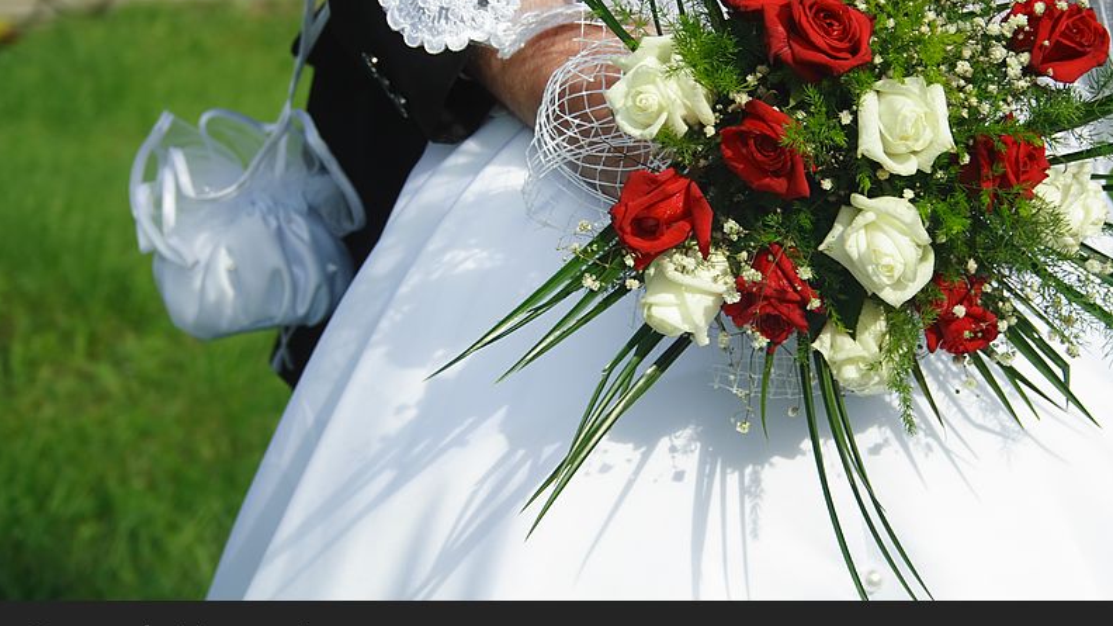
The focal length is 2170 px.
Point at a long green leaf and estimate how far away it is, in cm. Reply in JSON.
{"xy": [822, 469], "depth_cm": 111.5}
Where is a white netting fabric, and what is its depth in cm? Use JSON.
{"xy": [582, 134], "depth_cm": 120.9}
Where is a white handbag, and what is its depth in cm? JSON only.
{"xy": [245, 214], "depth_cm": 153.5}
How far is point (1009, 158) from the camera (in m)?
1.095
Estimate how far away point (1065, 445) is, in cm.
123.5
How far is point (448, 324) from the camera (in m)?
1.271
